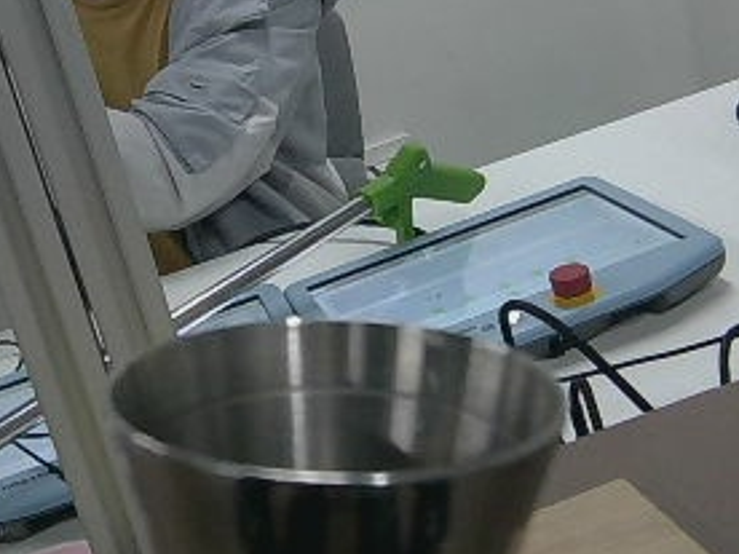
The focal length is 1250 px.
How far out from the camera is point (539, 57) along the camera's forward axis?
105.25 inches

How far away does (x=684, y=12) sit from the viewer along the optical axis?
275.6 cm

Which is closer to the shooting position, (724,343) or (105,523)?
(105,523)

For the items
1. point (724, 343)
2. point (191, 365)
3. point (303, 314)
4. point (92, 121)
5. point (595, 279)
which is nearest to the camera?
point (191, 365)

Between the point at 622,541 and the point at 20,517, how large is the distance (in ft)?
1.513

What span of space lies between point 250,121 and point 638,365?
0.512 m

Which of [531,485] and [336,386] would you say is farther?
[336,386]

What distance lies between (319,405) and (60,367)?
36.6 centimetres

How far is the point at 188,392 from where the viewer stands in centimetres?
14.4

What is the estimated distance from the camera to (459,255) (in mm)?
1037

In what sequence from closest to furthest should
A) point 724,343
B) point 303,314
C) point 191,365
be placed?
point 191,365 → point 724,343 → point 303,314

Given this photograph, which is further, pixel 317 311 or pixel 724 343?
pixel 317 311

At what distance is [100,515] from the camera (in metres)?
0.519

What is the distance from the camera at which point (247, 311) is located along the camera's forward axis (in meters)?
1.018

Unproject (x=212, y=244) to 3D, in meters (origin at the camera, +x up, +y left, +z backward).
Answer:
(0.034, 0.165, -1.307)

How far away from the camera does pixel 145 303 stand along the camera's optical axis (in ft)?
1.630

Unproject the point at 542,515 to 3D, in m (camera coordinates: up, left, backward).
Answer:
(-0.097, -0.070, -0.532)

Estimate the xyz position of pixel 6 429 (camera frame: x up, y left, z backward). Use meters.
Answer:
(-0.105, 0.248, -0.843)

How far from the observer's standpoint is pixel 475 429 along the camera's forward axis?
0.146 meters

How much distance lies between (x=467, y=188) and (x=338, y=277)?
0.151 meters

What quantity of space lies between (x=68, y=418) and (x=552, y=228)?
2.009ft

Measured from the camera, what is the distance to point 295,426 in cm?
15.1

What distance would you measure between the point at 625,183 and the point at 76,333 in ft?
2.531
